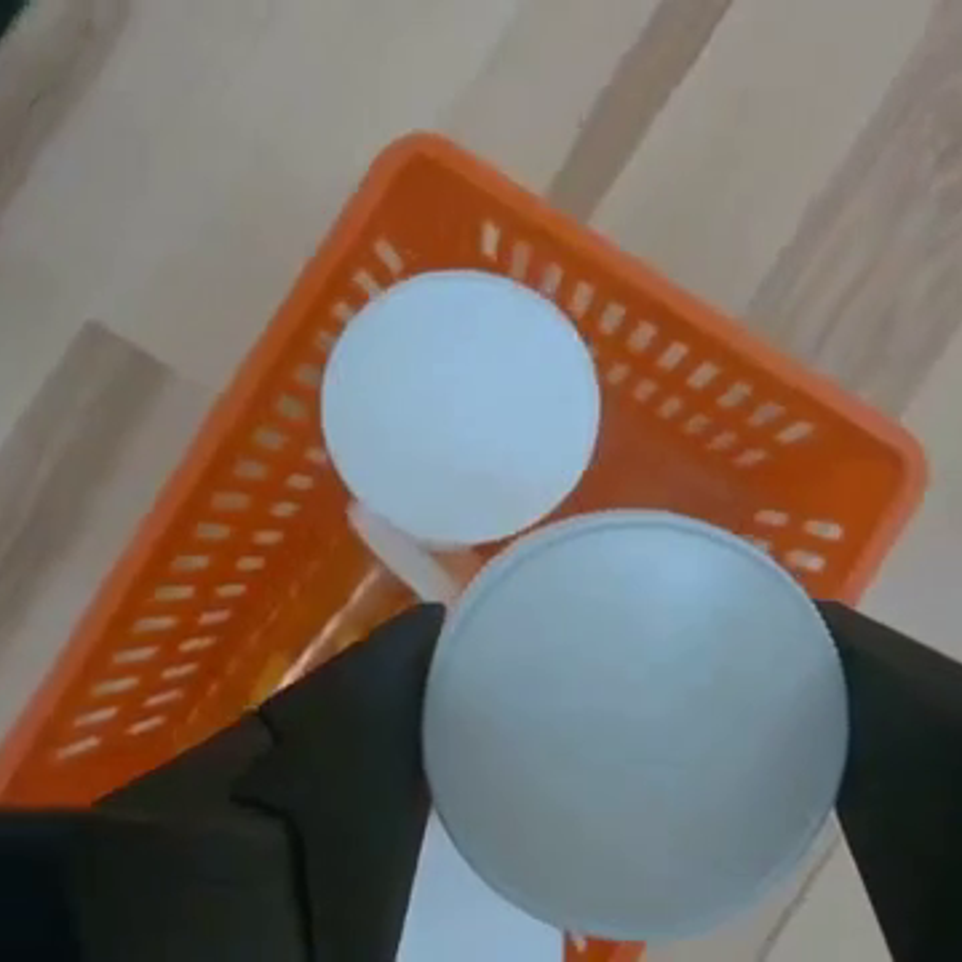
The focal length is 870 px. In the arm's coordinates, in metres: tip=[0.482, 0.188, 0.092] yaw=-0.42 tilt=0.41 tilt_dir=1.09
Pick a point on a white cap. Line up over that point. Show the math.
White cap: pixel (637, 709)
Where the gripper would land: (623, 633)
Gap right in the picture ≈ -0.001 m
Gap up in the picture ≈ -0.006 m
Picture right, in the arm's axes = (cos(yaw), sin(yaw)) = (cos(-0.42), sin(-0.42)) = (0.913, -0.408)
Picture up, in the arm's axes = (-sin(yaw), cos(yaw)) = (0.408, 0.913)
Move = gap right × picture right + gap up × picture up = -0.001 × (0.913, -0.408) + (-0.006) × (0.408, 0.913) = (-0.003, -0.005) m
Goal = tip + move = (0.482, 0.188) + (-0.003, -0.005) = (0.479, 0.183) m
Length of the move = √((-0.003)² + (-0.005)²) = 0.006 m
Lined up before moving (within 0.02 m)? 0.006 < 0.02, so yes
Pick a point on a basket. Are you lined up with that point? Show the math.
Basket: pixel (247, 586)
Where the gripper would land: (623, 633)
Gap right in the picture ≈ -0.073 m
Gap up in the picture ≈ 0.000 m
Picture right, in the arm's axes = (cos(yaw), sin(yaw)) = (cos(-0.42), sin(-0.42)) = (0.913, -0.408)
Picture up, in the arm's axes = (-sin(yaw), cos(yaw)) = (0.408, 0.913)
Move = gap right × picture right + gap up × picture up = -0.073 × (0.913, -0.408) + 0.000 × (0.408, 0.913) = (-0.067, 0.030) m
Goal = tip + move = (0.482, 0.188) + (-0.067, 0.030) = (0.415, 0.218) m
Length of the move = √((-0.067)² + 0.030²) = 0.073 m
Lined up (within 0.02 m)? 0.073 ≥ 0.02, so no
